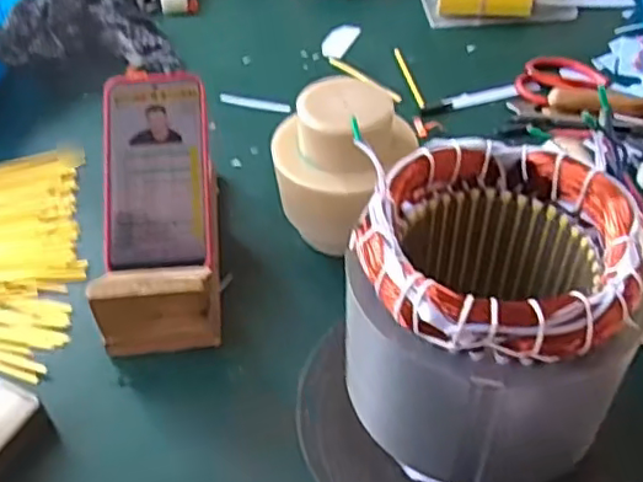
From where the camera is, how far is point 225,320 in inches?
20.80

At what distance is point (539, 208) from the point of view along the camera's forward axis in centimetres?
39.9

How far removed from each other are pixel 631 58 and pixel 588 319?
54.3cm

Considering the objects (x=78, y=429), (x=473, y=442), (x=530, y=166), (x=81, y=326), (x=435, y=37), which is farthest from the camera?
(x=435, y=37)

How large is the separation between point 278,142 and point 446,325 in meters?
0.265

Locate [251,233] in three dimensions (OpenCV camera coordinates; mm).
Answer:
(-61, -7, 599)

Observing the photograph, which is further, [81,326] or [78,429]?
[81,326]

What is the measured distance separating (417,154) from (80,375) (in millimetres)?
290

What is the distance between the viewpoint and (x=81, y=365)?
0.501 m

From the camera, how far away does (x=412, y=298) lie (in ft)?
1.065

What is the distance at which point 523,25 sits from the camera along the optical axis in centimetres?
82.2

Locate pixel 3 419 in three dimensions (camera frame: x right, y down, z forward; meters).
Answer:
(-0.202, 0.113, 0.442)

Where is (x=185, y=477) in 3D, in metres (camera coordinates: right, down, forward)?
(-0.088, 0.153, 0.454)

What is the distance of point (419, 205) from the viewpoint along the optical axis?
0.401 m

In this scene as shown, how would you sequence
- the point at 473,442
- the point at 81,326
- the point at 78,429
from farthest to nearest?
the point at 81,326 > the point at 78,429 > the point at 473,442

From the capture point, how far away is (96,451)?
459 millimetres

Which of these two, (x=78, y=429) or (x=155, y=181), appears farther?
(x=155, y=181)

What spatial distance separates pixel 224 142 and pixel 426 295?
40.4cm

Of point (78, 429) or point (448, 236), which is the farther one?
point (78, 429)

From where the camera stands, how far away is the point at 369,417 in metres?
0.413

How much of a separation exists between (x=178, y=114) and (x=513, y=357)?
1.121 feet

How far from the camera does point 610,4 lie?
0.834m

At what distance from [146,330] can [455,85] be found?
1.400ft
